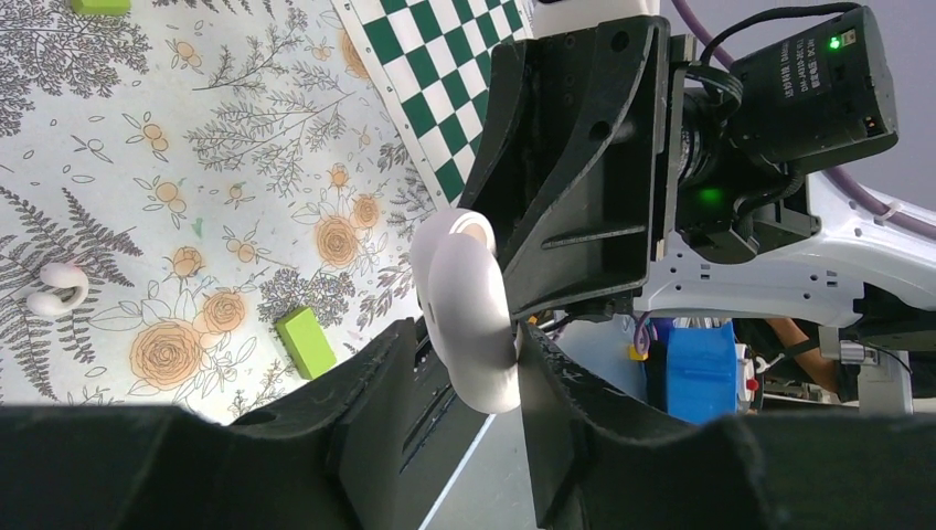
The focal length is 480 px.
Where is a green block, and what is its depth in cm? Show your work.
Pixel: (300, 331)
Opposite edges: (288, 353), (323, 335)
Size in the image = √((323 − 288)² + (353 − 335)²) = 39 px
Physical size ≈ 2.8 cm
Distance from the camera = focal length × physical size / size in the image = 480 × 2.8 / 39 = 34.5 cm
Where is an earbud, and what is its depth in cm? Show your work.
Pixel: (60, 275)
Opposite edges: (48, 316), (71, 265)
Size in the image = √((71 − 48)² + (316 − 265)²) = 56 px
Physical size ≈ 2.8 cm
Distance from the camera = focal length × physical size / size in the image = 480 × 2.8 / 56 = 24.0 cm
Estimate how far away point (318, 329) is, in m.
0.355
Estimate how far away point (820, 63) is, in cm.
20.1
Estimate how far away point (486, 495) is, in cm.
52.1
